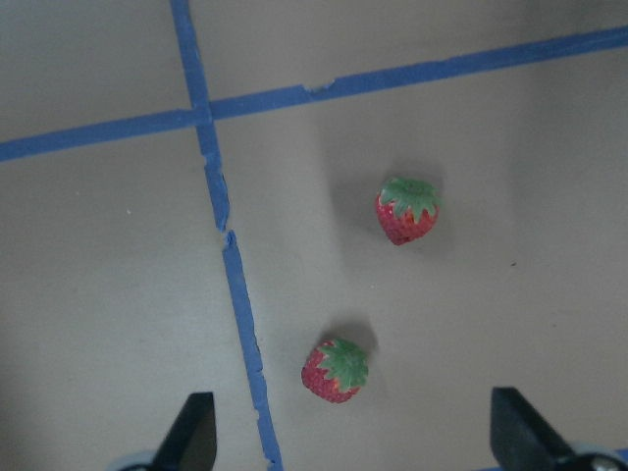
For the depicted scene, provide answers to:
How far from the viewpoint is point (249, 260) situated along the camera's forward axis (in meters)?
0.251

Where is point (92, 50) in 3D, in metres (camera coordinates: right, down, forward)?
(-0.114, -0.096, 0.233)

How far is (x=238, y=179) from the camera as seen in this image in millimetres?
243

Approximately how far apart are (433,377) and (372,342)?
0.041m

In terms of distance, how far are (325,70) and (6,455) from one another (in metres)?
0.296

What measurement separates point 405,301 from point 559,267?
0.085 m

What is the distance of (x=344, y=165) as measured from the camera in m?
0.241

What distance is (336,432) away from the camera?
26.9cm

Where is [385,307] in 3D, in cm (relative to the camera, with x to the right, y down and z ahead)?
(3.9, 3.9, 25.5)

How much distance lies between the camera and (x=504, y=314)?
9.99 inches

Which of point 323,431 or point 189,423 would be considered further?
point 323,431

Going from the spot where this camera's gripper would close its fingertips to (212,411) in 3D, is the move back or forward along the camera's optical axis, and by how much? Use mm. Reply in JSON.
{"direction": "back", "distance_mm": 19}

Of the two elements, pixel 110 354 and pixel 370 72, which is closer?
pixel 370 72

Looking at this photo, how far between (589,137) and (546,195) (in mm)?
36

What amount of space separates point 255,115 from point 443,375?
0.178 metres

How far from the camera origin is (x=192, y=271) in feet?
0.830

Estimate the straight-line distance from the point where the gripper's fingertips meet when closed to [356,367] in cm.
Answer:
7.7

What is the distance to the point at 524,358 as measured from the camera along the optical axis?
0.846 ft

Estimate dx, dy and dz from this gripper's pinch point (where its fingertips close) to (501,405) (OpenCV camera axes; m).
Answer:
(0.044, -0.007, -0.024)

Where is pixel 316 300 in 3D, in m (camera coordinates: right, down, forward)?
(0.001, 0.036, 0.255)

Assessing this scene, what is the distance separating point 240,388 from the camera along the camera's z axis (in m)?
0.265

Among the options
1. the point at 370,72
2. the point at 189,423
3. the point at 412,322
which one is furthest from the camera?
the point at 412,322

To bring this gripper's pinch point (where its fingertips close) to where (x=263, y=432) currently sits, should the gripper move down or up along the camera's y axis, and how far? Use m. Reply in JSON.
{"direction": "down", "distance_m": 0.058}

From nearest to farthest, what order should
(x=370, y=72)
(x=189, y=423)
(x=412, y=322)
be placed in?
(x=189, y=423)
(x=370, y=72)
(x=412, y=322)

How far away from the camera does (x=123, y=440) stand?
0.894 feet

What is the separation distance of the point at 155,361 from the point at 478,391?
7.36 inches
